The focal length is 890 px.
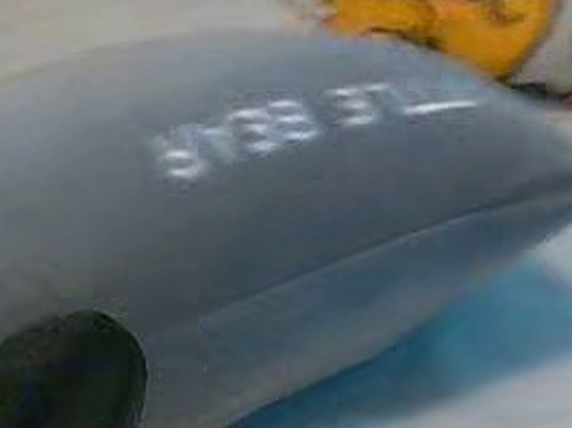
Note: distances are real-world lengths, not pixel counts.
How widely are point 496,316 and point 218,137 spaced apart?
19.3 centimetres

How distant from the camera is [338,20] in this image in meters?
0.875

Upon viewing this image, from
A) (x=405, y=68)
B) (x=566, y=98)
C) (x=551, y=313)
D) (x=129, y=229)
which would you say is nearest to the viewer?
(x=129, y=229)

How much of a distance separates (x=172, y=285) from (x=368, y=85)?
119mm

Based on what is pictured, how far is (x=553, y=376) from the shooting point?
1.356ft

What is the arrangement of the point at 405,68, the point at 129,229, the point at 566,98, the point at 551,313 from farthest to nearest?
the point at 566,98
the point at 551,313
the point at 405,68
the point at 129,229

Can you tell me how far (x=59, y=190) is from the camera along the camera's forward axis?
1.072ft

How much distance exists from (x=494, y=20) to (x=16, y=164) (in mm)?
437

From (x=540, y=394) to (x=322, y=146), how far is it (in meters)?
0.160

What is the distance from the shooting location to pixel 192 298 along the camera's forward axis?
0.328 metres

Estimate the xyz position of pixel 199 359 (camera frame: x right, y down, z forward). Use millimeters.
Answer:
(-32, 55, 338)

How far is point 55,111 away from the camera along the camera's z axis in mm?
359

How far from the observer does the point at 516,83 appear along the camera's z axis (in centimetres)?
66.4

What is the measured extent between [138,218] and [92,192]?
0.019 m

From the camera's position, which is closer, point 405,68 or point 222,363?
point 222,363

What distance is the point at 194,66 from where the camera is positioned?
380 mm

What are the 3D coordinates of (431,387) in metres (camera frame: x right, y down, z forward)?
(0.069, 0.083, 0.421)

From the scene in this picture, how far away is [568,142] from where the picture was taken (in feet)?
1.232

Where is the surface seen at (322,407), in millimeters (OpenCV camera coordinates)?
(17, 92, 418)

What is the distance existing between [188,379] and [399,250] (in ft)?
0.317

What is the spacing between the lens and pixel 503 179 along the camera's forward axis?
14.28 inches

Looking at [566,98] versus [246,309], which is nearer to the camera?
[246,309]

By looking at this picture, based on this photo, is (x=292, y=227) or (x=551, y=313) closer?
(x=292, y=227)
